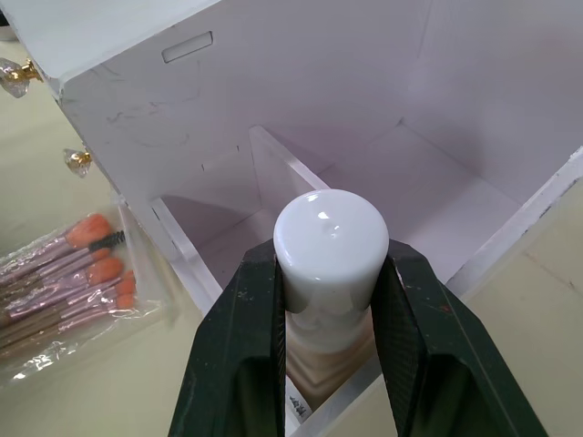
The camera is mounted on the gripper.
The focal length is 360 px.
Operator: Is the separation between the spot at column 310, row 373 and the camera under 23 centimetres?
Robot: yes
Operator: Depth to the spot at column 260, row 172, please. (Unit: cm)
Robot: approx. 17.7 centimetres
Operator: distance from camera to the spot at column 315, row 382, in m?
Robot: approx. 0.099 metres
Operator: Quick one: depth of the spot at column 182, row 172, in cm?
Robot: approx. 15.1 centimetres
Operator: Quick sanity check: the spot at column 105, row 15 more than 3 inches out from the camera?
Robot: yes
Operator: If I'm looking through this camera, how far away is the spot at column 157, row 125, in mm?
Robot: approx. 130 millimetres
